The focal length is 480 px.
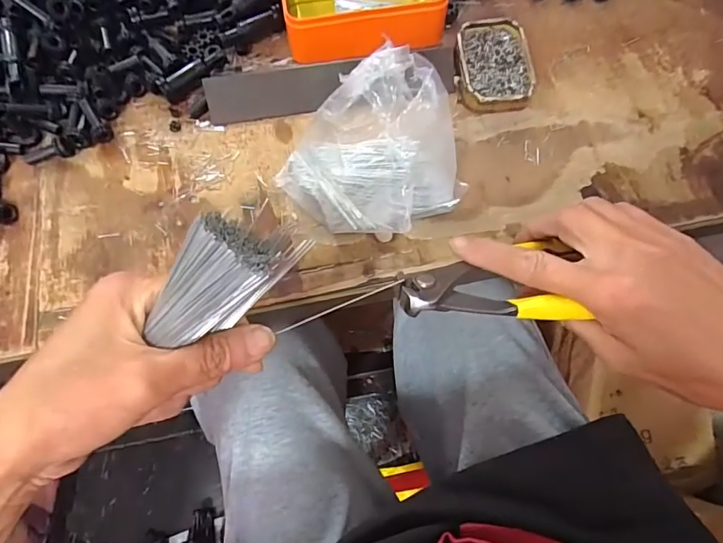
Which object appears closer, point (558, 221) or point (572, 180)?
point (558, 221)

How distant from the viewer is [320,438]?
1.409ft

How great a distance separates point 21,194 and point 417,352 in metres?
0.380

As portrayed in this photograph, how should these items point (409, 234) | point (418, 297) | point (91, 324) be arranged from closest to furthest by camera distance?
point (91, 324), point (418, 297), point (409, 234)

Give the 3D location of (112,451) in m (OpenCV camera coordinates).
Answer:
(-0.528, 0.383, 1.015)

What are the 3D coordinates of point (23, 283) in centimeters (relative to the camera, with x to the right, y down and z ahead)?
(-26.8, 0.9, 37.9)

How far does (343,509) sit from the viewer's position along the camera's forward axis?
42.3 centimetres

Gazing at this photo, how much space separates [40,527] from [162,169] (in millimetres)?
760

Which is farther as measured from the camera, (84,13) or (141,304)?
(84,13)

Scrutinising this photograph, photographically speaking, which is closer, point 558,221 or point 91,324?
point 91,324

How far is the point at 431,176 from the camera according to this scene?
1.224 ft

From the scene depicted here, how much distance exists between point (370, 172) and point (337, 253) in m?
0.074

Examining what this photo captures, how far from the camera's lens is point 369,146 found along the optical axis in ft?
1.131

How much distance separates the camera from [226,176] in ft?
1.342

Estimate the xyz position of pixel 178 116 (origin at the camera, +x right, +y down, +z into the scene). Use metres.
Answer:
(-0.164, -0.139, 0.427)

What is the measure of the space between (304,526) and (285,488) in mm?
36

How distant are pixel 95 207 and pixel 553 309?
1.195ft

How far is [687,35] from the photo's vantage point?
0.438 m

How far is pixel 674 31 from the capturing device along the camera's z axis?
17.37 inches

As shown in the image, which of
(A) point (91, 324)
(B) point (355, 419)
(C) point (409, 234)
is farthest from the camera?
(B) point (355, 419)

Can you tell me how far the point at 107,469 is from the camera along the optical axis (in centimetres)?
101.0

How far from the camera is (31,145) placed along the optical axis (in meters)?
0.419

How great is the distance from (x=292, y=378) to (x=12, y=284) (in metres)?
0.236
